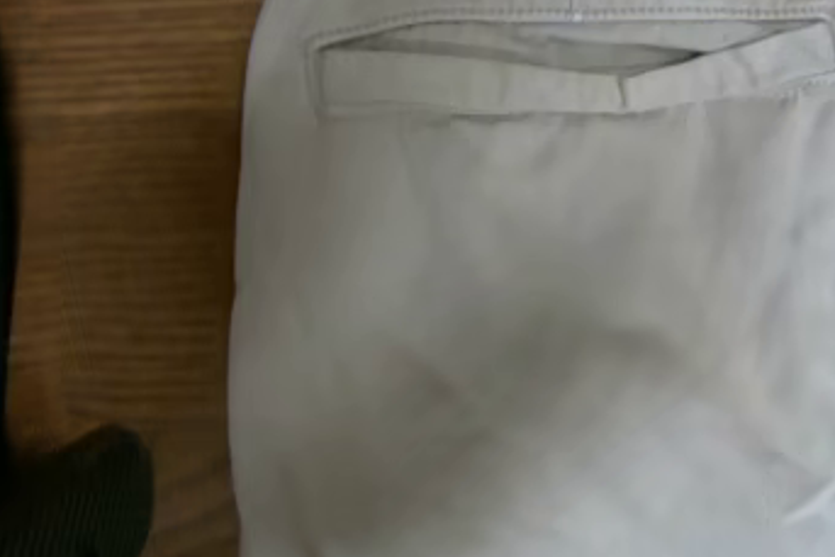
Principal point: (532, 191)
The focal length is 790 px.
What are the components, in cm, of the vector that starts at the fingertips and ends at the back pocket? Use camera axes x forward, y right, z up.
(13.3, -1.2, 7.0)
